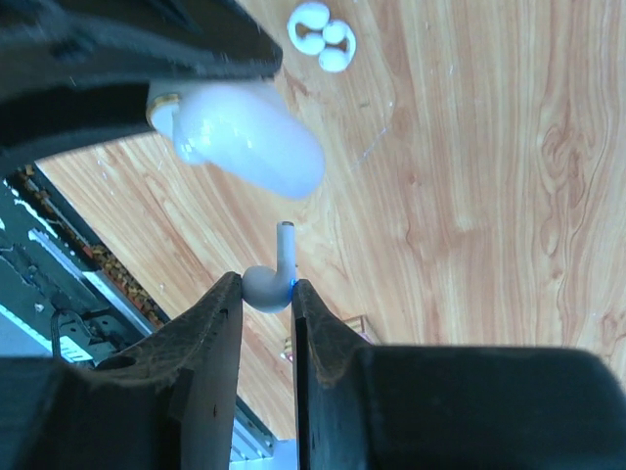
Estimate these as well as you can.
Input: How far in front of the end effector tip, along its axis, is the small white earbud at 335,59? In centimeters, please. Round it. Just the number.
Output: 15
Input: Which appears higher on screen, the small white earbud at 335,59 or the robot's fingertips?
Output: the small white earbud at 335,59
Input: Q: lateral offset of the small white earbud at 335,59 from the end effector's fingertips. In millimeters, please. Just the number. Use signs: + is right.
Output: +36
